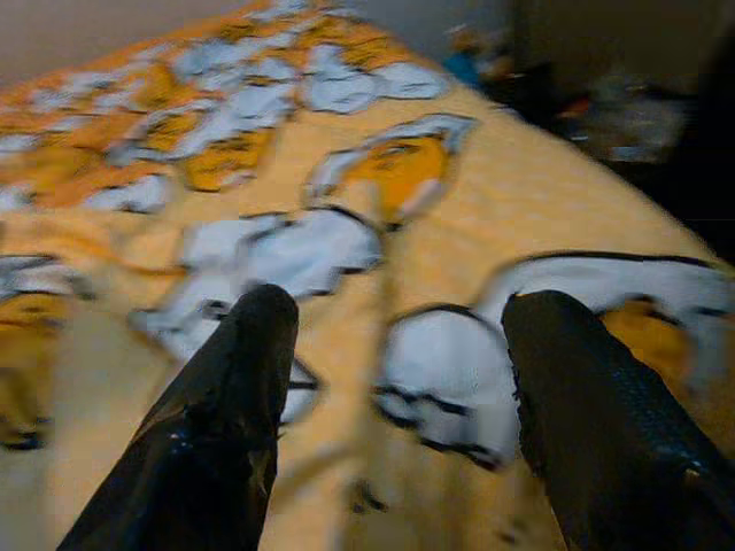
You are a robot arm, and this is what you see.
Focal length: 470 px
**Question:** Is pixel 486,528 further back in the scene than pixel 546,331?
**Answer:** Yes.

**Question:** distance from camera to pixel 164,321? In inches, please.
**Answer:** 13.6 inches.

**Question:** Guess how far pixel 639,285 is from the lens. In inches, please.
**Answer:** 10.5 inches.

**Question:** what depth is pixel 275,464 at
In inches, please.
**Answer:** 3.1 inches.

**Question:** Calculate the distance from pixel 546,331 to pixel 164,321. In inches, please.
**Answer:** 12.5 inches.

